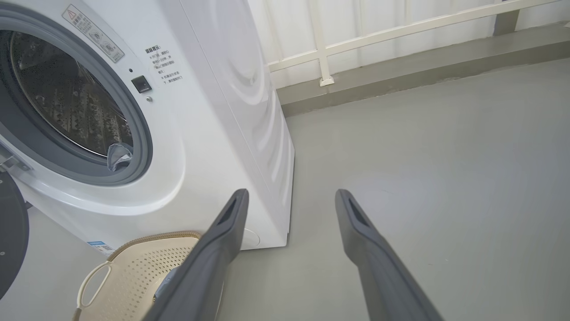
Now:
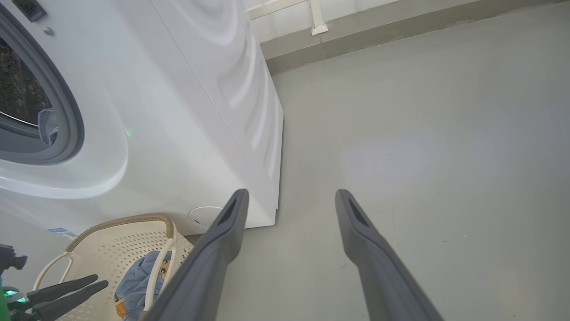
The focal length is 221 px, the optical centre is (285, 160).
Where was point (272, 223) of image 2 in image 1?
[284, 244]
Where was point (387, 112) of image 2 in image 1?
[383, 155]
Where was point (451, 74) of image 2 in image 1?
[438, 124]
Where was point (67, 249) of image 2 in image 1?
[109, 259]
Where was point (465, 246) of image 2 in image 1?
[444, 269]
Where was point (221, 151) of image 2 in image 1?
[252, 183]
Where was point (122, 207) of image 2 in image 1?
[161, 225]
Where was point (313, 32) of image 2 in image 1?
[321, 84]
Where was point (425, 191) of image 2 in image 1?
[413, 222]
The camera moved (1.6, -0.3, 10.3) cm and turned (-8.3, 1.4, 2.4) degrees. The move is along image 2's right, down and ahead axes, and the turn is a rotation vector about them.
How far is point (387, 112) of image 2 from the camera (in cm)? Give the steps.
Same point in image 1: (383, 155)
Lens distortion: small
Corrected for the turn = (383, 155) rotated by (8.3, -1.4, -2.4) degrees = (377, 119)
Disparity in x = 377 - 387 = -10 px
Pixels from centre = 377 - 285 = 92 px
Depth = (focal length × move right - pixels from centre × move ahead) / disparity = (221 × 1.6 - 92 × 10.3) / (-10) = (353.6 - 947.6) / (-10) = -594 / (-10) = 59.4 cm
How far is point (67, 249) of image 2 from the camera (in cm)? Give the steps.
Same point in image 1: (109, 259)
Lens distortion: too large to triangulate
Depth by eye ≈ 41.7 cm
